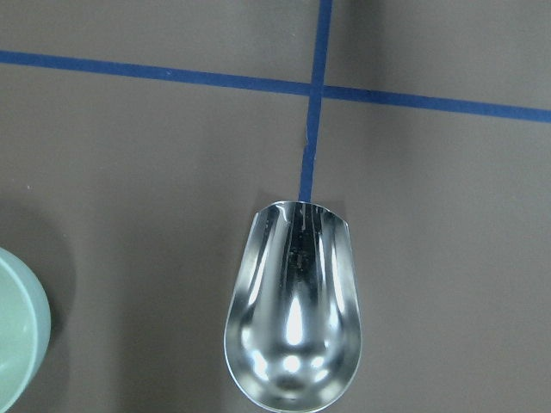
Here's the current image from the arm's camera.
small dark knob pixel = Not in frame.
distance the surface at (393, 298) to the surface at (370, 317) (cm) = 2.4
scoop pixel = (293, 319)
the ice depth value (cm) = Not visible.
